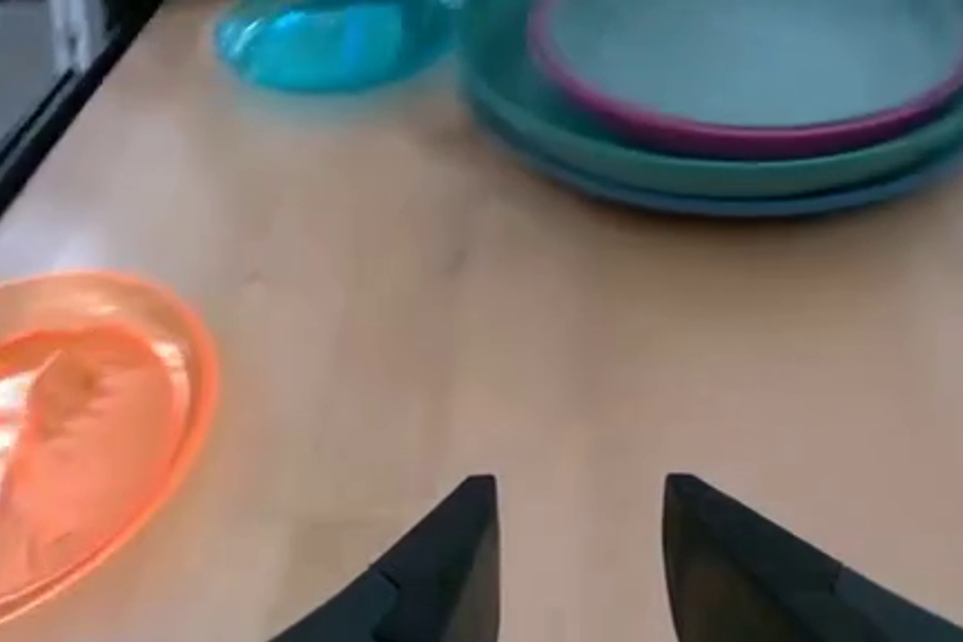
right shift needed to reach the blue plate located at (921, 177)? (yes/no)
yes
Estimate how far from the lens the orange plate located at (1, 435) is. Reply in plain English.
About 261 millimetres from the camera.
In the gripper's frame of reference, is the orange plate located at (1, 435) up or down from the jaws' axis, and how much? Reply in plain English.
Shift 47 millimetres down.
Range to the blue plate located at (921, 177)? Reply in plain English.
Around 288 millimetres.
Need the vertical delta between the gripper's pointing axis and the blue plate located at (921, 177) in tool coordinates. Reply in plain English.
That's 40 millimetres up, gripper frame.
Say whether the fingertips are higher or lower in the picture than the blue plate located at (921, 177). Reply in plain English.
The fingertips are lower in the picture.
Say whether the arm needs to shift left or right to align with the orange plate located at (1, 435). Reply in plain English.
I'm going with left.
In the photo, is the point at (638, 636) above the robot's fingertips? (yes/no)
No.
